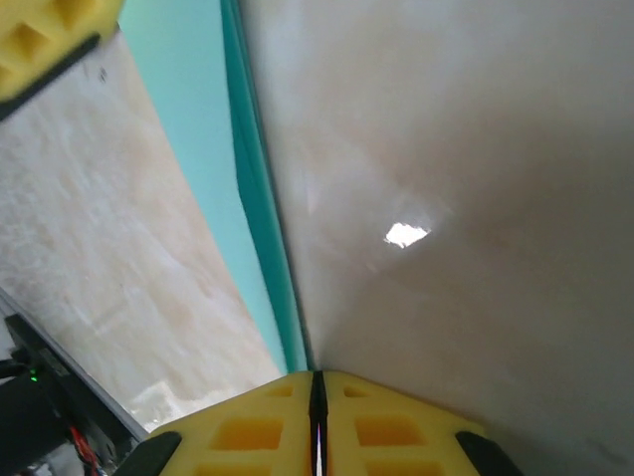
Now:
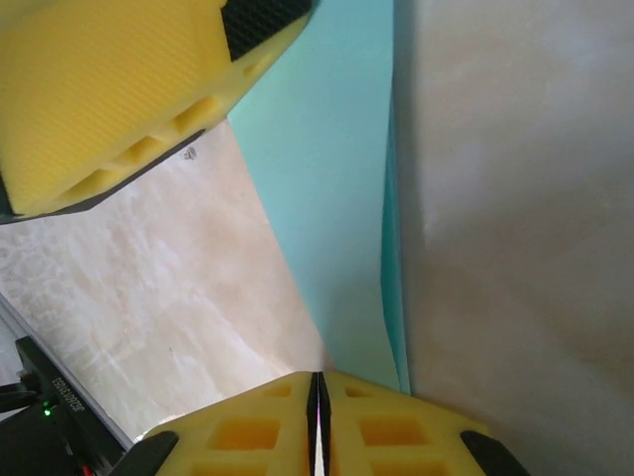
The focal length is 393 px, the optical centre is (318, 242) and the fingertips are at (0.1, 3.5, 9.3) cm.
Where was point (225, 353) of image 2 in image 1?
[160, 273]
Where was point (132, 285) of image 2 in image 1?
[83, 228]
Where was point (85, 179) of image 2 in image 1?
out of view
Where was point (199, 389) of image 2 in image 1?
[149, 320]
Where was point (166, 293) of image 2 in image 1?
[108, 224]
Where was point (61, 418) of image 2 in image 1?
[47, 383]
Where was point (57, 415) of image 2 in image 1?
[43, 381]
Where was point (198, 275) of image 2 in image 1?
[128, 198]
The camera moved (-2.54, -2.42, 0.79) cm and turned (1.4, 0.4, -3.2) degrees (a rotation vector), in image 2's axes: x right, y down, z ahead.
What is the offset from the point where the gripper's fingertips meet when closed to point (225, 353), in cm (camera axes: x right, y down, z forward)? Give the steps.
Same point in image 1: (160, 273)
Lens distortion: small
Corrected for the turn = (160, 273) rotated by (-1.4, -0.4, 3.2) degrees = (155, 274)
Parallax in y = 274 - 353 = -79 px
Pixels from centre = 274 - 242 = 32 px
Depth = (focal length * move down - pixels from centre * move ahead) / parallax = (393 * (-2.42) - 32 * 0.79) / (-79) = (-951.06 - 25.28) / (-79) = -976.34 / (-79) = 12.4 cm
Right of the camera = (x - centre x) * depth / focal length = (225 - 318) * 12.4 / 393 = -2.9 cm
Down from the camera = (y - centre y) * depth / focal length = (353 - 242) * 12.4 / 393 = 3.5 cm
From the fingertips = (right, down, depth) - fingertips = (-2.9, 3.5, 12.4) - (0.1, 3.5, 9.3) = (-3.0, 0.0, 3.1) cm
Would the fingertips close on that exact spot? no
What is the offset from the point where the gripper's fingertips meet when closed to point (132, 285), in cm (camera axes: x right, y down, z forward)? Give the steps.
Same point in image 1: (83, 228)
Lens distortion: small
Corrected for the turn = (83, 228) rotated by (-1.4, -0.4, 3.2) degrees = (80, 224)
Parallax in y = 224 - 285 = -61 px
Pixels from centre = 224 - 242 = -18 px
Depth = (focal length * move down - pixels from centre * move ahead) / parallax = (393 * (-2.42) - (-18) * 0.79) / (-61) = (-951.06 - (-14.22)) / (-61) = -936.84 / (-61) = 15.4 cm
Right of the camera = (x - centre x) * depth / focal length = (132 - 318) * 15.4 / 393 = -7.3 cm
Down from the camera = (y - centre y) * depth / focal length = (285 - 242) * 15.4 / 393 = 1.7 cm
From the fingertips = (right, down, depth) - fingertips = (-7.3, 1.7, 15.4) - (0.1, 3.5, 9.3) = (-7.4, -1.8, 6.1) cm
Would the fingertips close on that exact spot? no
